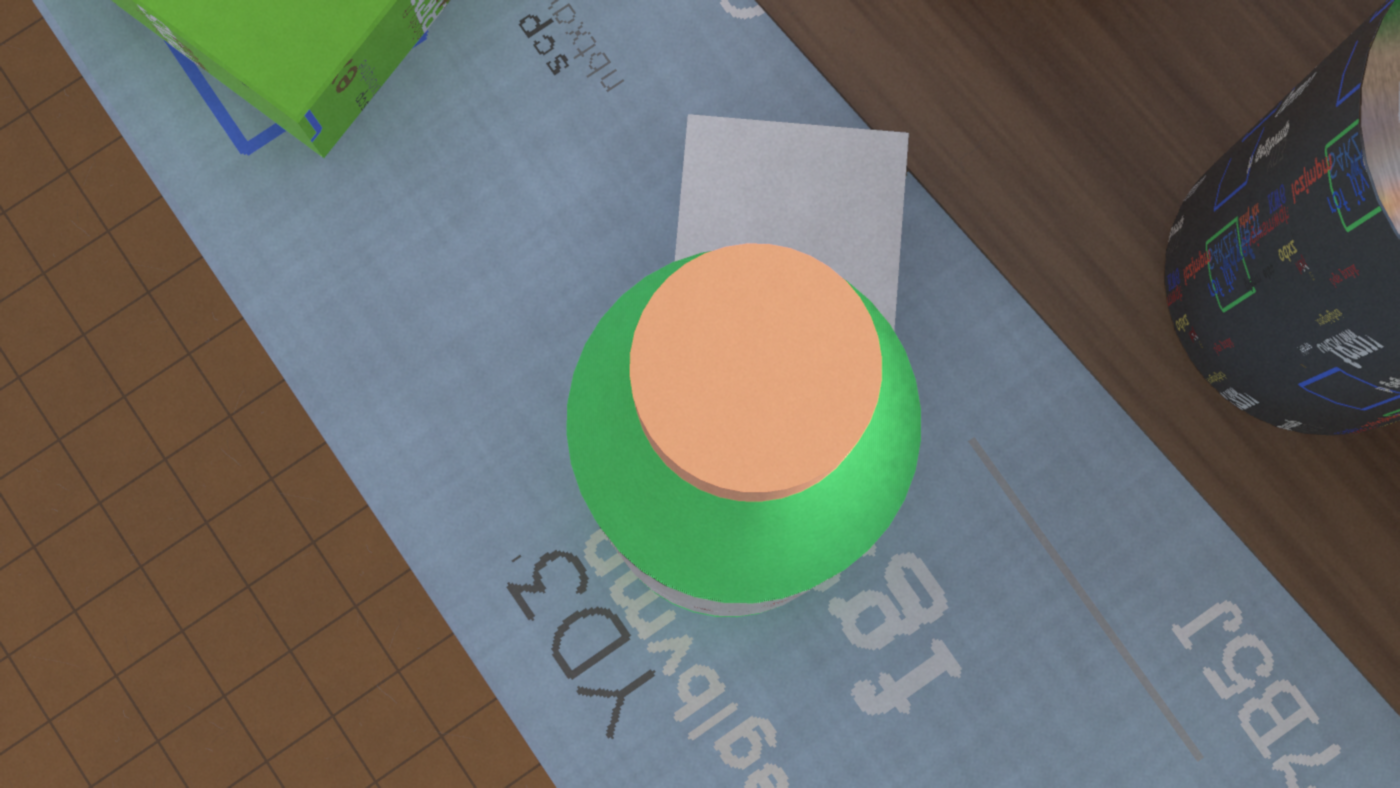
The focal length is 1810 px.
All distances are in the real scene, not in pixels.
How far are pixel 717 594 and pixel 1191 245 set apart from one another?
15.0 centimetres

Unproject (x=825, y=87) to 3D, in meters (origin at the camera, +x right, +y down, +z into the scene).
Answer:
(0.027, -0.067, 0.394)

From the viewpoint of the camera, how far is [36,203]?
3.969 ft

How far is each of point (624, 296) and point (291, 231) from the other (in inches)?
5.73

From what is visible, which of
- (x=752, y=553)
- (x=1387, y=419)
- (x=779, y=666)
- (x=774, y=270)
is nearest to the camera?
(x=774, y=270)

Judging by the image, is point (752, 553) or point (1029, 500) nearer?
point (752, 553)

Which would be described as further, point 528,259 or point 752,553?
point 528,259

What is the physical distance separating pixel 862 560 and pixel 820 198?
76mm

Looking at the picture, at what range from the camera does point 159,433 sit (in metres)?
1.188

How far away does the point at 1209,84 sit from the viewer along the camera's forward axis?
0.392m

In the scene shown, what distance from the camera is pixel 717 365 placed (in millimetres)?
216

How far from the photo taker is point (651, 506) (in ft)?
0.809

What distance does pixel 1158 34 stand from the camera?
1.292ft

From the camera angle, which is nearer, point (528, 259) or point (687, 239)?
point (687, 239)

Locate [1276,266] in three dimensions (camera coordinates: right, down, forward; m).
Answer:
(0.100, -0.022, 0.314)

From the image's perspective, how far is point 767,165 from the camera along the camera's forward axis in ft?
1.202

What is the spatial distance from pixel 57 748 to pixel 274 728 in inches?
5.46

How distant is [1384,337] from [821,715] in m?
0.139

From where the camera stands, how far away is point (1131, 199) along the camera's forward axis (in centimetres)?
38.9

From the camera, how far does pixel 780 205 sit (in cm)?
36.5

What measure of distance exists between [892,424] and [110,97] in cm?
22.1

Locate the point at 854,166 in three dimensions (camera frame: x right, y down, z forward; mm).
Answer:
(31, -46, 367)

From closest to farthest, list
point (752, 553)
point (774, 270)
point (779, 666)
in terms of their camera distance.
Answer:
point (774, 270)
point (752, 553)
point (779, 666)
